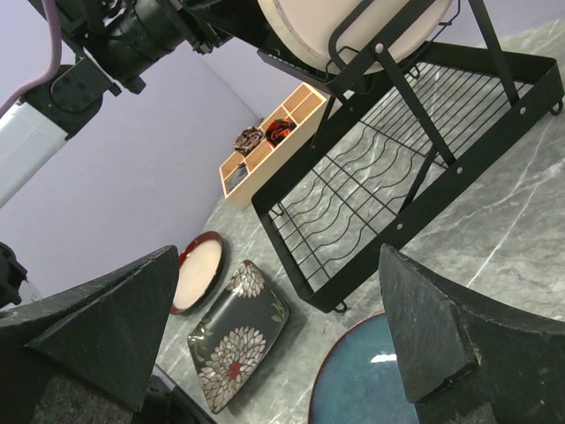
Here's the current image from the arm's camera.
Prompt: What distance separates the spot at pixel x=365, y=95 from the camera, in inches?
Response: approx. 24.7in

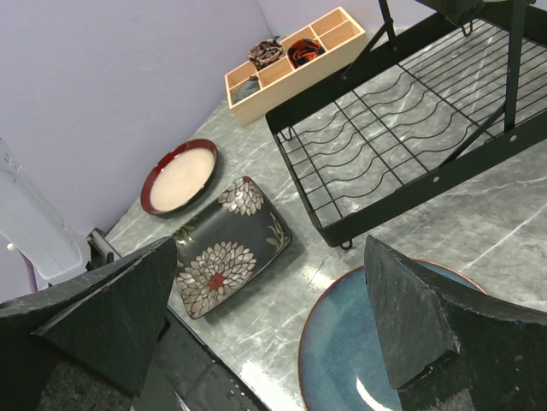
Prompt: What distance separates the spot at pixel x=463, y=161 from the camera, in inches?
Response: approx. 15.1in

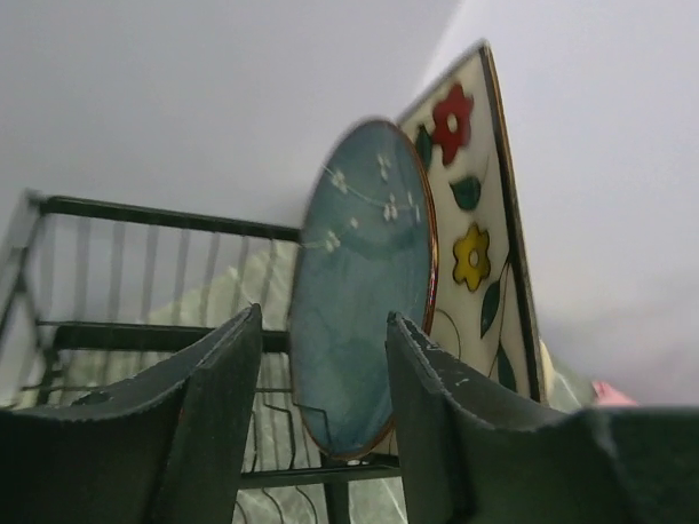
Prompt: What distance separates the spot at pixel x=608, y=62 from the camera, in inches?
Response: approx. 22.9in

